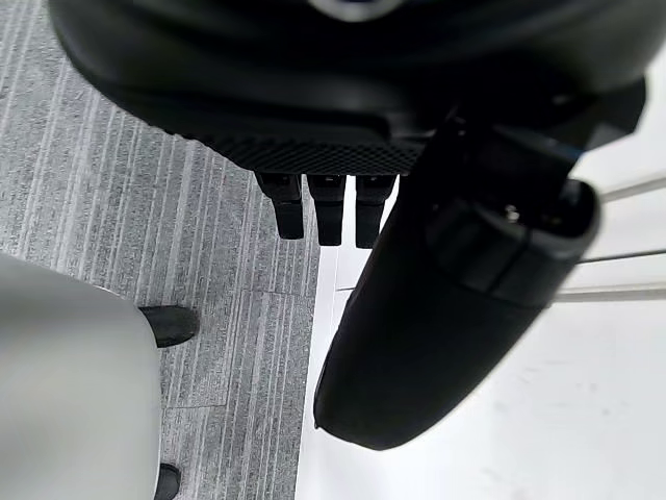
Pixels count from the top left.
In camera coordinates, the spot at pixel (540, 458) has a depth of 0.23 m.
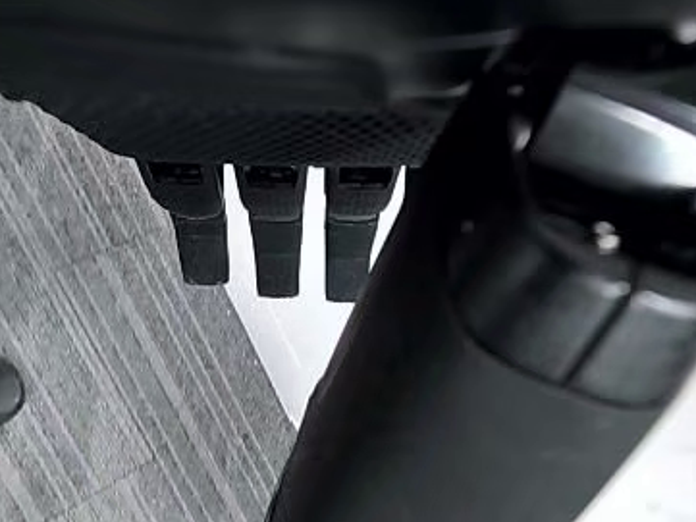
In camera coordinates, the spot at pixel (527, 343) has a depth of 0.04 m.
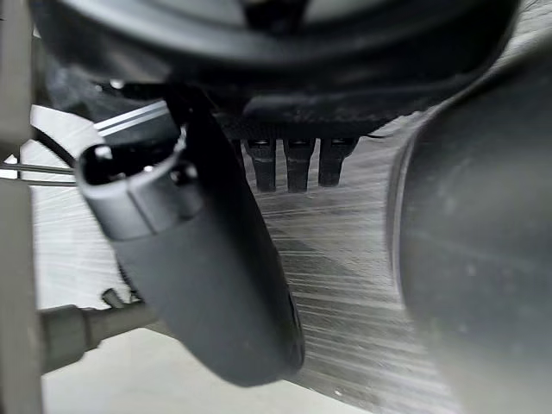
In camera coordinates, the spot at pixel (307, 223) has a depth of 0.69 m.
